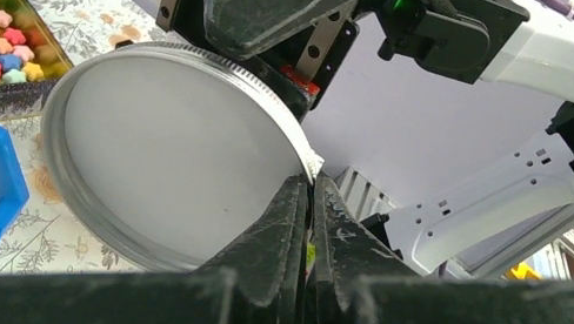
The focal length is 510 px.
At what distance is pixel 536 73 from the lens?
339 millimetres

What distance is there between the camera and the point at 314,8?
0.151m

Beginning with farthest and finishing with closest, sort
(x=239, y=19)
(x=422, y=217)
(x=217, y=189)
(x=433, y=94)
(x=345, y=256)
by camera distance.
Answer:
(x=433, y=94) → (x=422, y=217) → (x=217, y=189) → (x=239, y=19) → (x=345, y=256)

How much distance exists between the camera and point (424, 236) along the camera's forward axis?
498 millimetres

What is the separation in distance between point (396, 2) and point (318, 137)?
1.899 ft

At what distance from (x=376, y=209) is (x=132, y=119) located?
729 millimetres

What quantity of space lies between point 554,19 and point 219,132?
279mm

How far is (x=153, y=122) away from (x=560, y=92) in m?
0.320

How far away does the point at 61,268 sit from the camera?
1.560ft

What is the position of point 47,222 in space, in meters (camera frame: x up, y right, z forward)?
(-0.056, -0.225, 0.495)

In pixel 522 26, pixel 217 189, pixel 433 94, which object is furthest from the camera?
pixel 433 94

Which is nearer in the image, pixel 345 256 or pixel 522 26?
pixel 345 256

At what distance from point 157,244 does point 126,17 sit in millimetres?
688

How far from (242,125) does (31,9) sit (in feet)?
1.838

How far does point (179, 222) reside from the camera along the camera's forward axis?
0.567 ft

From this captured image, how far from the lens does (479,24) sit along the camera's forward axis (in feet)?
0.935

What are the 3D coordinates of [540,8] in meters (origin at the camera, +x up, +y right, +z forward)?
(0.102, 0.170, 0.321)

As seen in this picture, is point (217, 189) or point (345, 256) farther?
point (217, 189)

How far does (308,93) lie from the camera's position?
0.224 meters

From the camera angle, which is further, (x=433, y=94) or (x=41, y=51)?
(x=433, y=94)

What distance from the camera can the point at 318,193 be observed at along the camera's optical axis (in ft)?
0.417

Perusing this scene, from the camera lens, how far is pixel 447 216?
1.613ft

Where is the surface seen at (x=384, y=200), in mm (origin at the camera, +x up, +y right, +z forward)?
(-65, 168, 873)
